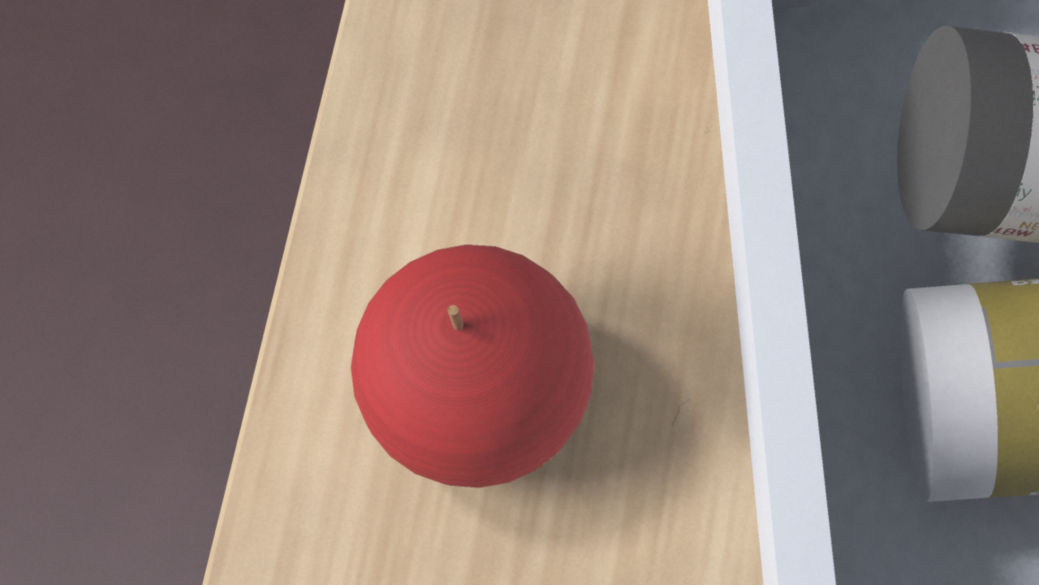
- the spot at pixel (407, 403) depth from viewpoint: 463 millimetres.
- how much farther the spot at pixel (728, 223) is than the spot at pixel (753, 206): 81 millimetres.
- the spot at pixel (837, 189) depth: 524 millimetres.
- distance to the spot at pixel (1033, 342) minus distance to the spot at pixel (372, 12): -117 millimetres.
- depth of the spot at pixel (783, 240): 442 millimetres.
